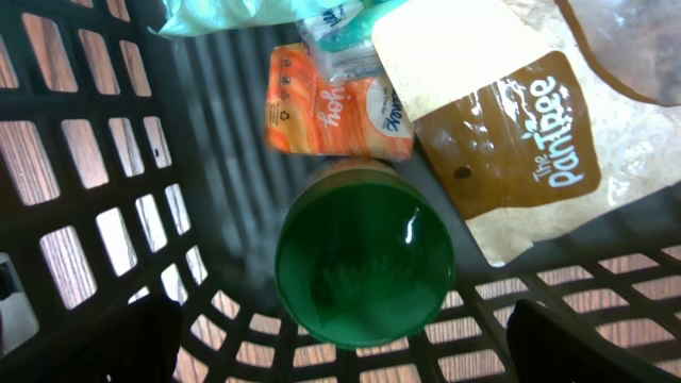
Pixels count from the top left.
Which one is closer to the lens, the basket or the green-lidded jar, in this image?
green-lidded jar
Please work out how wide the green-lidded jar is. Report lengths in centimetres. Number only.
6.7
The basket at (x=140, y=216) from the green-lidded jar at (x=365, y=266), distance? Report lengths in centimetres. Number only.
10.1
